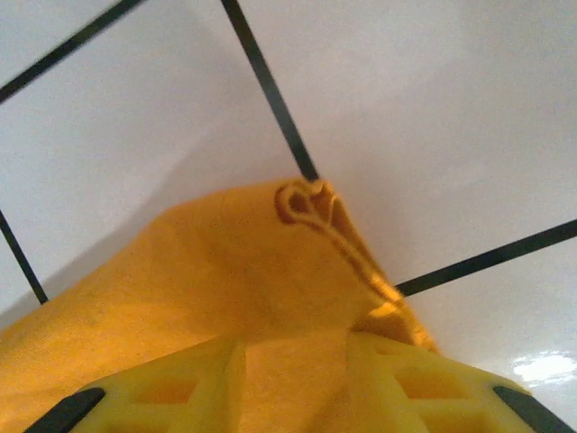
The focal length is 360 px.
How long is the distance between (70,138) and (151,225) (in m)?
0.039

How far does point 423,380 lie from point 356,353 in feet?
0.050

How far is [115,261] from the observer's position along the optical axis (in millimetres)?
105

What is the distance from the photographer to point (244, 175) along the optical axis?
99 mm

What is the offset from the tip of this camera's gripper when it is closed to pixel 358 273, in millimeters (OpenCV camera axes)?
(16, -20, 0)

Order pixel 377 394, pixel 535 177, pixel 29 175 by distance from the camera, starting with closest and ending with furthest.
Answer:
1. pixel 377 394
2. pixel 535 177
3. pixel 29 175

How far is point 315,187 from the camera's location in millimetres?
94

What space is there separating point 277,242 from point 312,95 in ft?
0.128

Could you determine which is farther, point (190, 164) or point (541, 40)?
point (190, 164)

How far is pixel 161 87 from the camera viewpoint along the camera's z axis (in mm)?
99

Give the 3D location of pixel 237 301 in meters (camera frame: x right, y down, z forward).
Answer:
(-0.014, 0.023, 0.101)

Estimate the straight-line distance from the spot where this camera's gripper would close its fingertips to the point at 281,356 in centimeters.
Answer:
1.3

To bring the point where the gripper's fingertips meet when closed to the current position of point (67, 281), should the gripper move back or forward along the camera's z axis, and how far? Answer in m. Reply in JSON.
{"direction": "forward", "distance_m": 0.025}

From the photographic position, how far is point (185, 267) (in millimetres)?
100

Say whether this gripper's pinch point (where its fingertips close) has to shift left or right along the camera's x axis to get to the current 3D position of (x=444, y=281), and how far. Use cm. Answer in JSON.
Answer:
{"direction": "right", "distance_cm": 3.9}

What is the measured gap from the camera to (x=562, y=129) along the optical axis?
0.082 metres

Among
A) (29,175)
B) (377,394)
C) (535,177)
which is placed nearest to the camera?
(377,394)

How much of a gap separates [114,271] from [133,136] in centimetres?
4.0

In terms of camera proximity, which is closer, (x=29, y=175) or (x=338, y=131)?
(x=338, y=131)

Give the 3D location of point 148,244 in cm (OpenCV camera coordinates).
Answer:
(-3.9, 0.7, 10.0)

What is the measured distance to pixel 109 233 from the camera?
0.111m

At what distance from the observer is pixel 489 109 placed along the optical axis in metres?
0.084

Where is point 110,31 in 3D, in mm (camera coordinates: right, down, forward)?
(-50, -53, 99)

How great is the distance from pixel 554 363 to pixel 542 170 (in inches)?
1.98

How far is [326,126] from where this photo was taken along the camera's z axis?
0.302 ft

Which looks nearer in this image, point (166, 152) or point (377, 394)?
point (377, 394)
